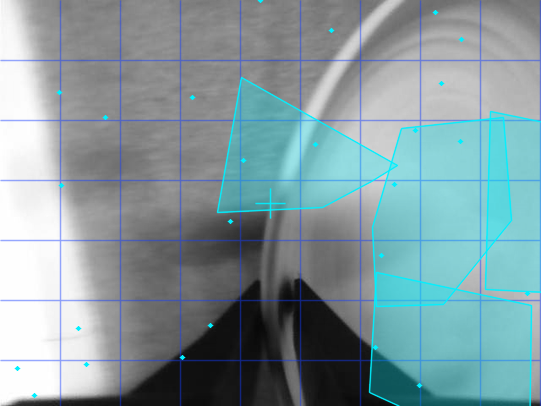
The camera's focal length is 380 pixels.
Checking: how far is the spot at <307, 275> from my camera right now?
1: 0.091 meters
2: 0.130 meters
2
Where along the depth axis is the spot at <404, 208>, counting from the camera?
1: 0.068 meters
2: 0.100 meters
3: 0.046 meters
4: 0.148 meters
4
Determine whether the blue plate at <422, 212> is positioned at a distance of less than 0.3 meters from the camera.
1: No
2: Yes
2
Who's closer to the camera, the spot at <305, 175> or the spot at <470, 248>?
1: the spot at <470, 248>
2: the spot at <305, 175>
2
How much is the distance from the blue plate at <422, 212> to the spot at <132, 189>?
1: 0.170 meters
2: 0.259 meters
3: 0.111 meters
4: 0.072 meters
3
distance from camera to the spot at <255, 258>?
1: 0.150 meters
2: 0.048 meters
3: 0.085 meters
1
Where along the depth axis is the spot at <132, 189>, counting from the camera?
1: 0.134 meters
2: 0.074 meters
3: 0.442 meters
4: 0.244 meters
1
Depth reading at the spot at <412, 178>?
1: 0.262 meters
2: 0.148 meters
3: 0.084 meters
2
